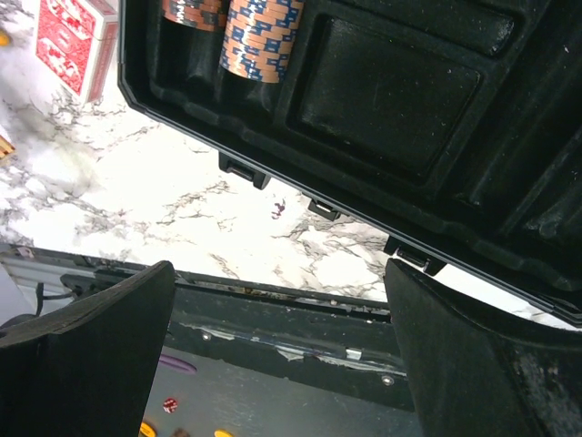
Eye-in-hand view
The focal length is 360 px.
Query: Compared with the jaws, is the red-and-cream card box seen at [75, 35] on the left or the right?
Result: Left.
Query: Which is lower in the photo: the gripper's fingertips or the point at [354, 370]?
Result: The point at [354, 370].
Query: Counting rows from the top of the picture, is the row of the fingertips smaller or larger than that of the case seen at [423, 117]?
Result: Larger.
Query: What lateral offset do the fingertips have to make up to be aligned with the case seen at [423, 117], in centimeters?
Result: 8.3 centimeters right.
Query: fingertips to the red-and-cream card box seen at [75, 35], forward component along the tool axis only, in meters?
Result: About 0.225 meters.
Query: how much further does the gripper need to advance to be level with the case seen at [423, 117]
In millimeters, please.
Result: About 99 millimeters.
